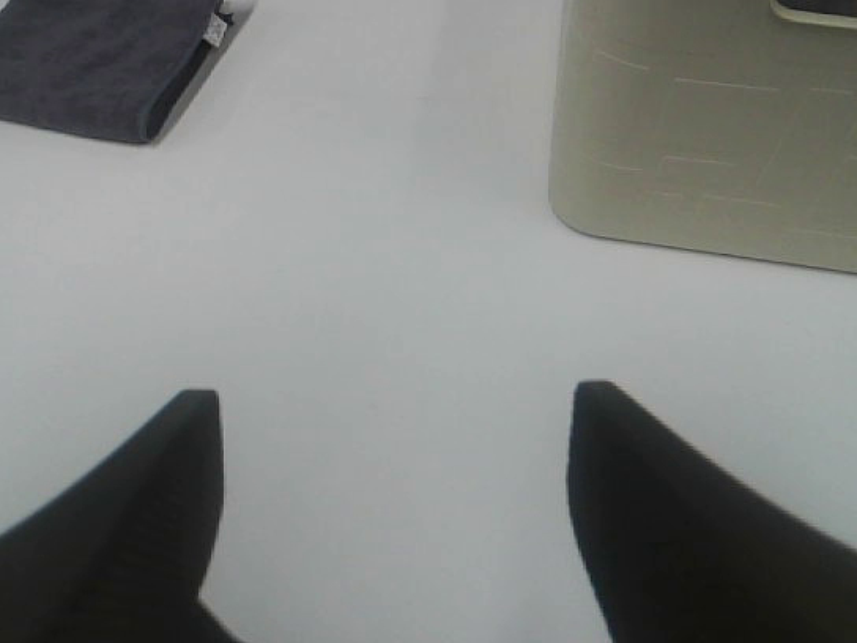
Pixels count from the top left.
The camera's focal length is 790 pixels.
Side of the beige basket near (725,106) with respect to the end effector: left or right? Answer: right
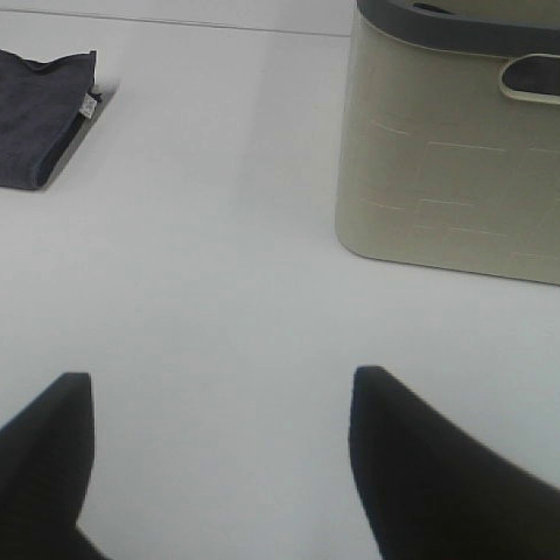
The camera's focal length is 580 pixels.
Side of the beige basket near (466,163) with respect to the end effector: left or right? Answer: right
